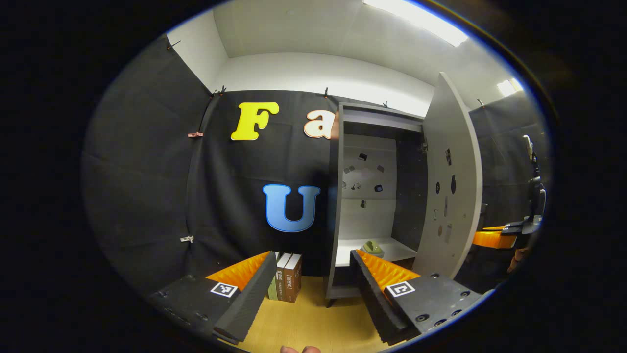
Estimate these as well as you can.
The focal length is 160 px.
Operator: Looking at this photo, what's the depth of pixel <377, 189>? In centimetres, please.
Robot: Approx. 79.2 centimetres.
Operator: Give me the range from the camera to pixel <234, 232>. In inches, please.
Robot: Approx. 31.3 inches.
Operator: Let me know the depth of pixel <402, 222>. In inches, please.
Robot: Approx. 26.3 inches.
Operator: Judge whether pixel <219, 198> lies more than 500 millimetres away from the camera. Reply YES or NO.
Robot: YES.
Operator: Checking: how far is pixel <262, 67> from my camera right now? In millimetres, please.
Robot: Approx. 968 millimetres.
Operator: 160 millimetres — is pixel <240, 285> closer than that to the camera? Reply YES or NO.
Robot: YES.
